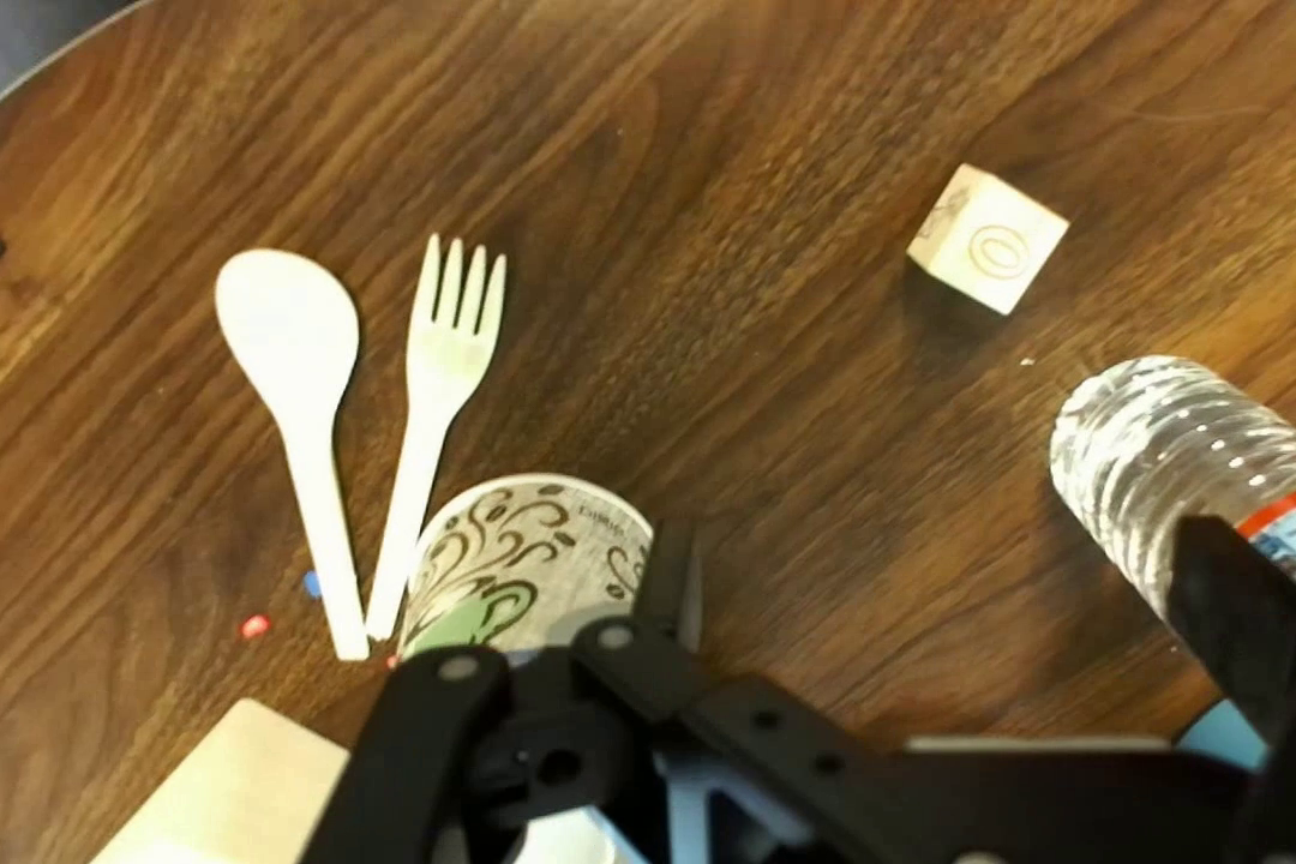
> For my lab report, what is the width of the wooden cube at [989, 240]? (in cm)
I'd estimate 3.7 cm.
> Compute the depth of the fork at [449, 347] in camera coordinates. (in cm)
I'd say 26.9 cm.
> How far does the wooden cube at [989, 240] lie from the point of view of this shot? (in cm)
Close to 24.3 cm.
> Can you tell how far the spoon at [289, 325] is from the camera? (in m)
It's 0.257 m away.
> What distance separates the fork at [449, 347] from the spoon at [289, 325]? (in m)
Around 0.044 m, point to point.
